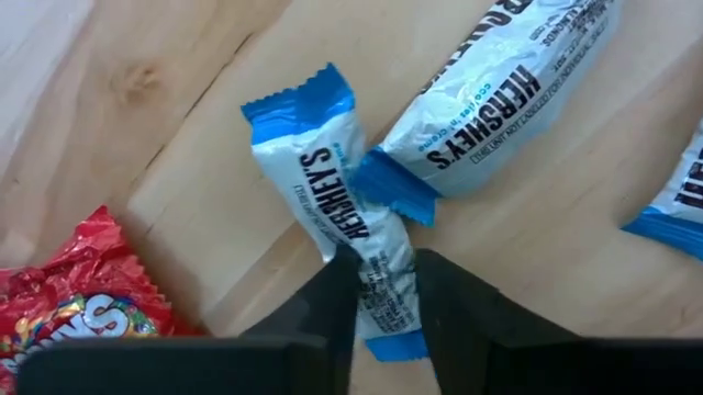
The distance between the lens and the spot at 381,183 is 9.0 centimetres.
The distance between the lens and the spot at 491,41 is 8.2 centimetres.
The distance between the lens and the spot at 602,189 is 10.6 centimetres.
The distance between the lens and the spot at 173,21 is 10.1 centimetres.
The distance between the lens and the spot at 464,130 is 8.5 centimetres.
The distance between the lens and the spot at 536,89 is 8.3 centimetres.
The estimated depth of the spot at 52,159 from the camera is 11.4 centimetres.
